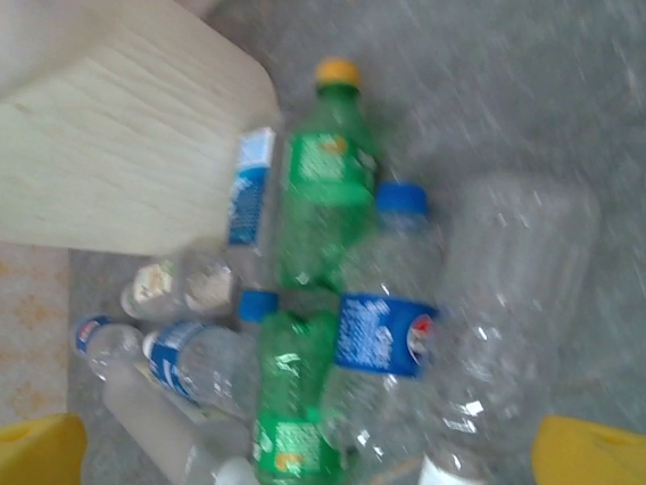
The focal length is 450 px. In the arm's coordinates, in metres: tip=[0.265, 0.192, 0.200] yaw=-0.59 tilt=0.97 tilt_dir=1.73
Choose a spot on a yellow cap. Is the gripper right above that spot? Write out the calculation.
Yellow cap: pixel (333, 68)
Where the gripper would land: (568, 391)
Offset right in the picture ≈ -0.110 m
Offset up in the picture ≈ 0.211 m
Picture right, in the arm's axes = (cos(yaw), sin(yaw)) = (cos(-0.59), sin(-0.59)) = (0.831, -0.556)
Picture up, in the arm's axes = (-sin(yaw), cos(yaw)) = (0.556, 0.831)
Move = offset right × picture right + offset up × picture up = -0.110 × (0.831, -0.556) + 0.211 × (0.556, 0.831) = (0.026, 0.237) m
New position = tip + move = (0.265, 0.192) + (0.026, 0.237) = (0.291, 0.429) m
Distance to move = √(0.026² + 0.237²) = 0.238 m
Lined up (within 0.02 m)? 0.238 ≥ 0.02, so no
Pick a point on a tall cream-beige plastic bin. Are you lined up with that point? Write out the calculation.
Tall cream-beige plastic bin: pixel (106, 154)
Where the gripper would land: (568, 391)
Offset right in the picture ≈ -0.221 m
Offset up in the picture ≈ 0.150 m
Picture right, in the arm's axes = (cos(yaw), sin(yaw)) = (cos(-0.59), sin(-0.59)) = (0.831, -0.556)
Picture up, in the arm's axes = (-sin(yaw), cos(yaw)) = (0.556, 0.831)
Move = offset right × picture right + offset up × picture up = -0.221 × (0.831, -0.556) + 0.150 × (0.556, 0.831) = (-0.100, 0.248) m
New position = tip + move = (0.265, 0.192) + (-0.100, 0.248) = (0.165, 0.440) m
Distance to move = √((-0.100)² + 0.248²) = 0.267 m
Lined up (within 0.02 m)? 0.267 ≥ 0.02, so no
